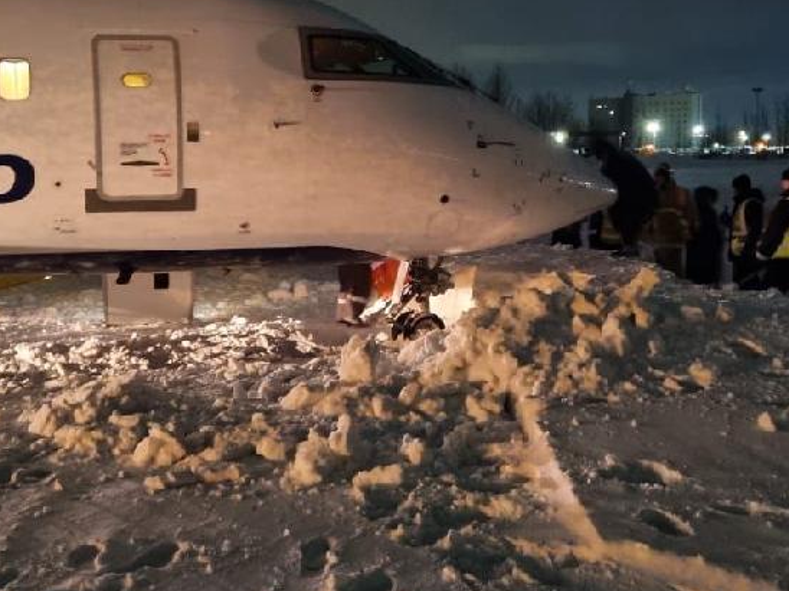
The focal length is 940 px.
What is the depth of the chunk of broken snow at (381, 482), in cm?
512.5
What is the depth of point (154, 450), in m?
5.660
